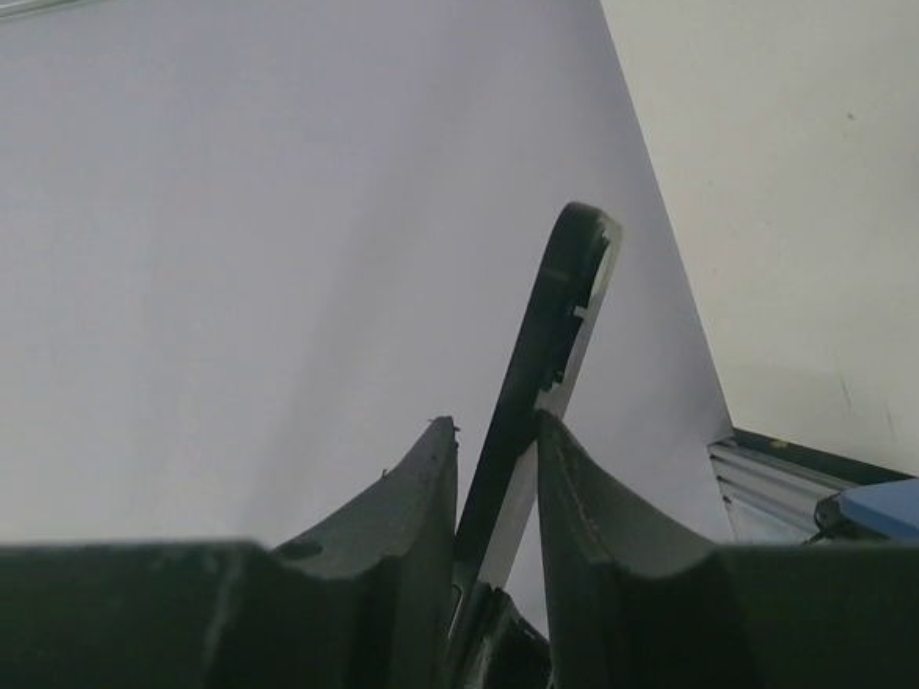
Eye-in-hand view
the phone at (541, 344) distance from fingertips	23 millimetres
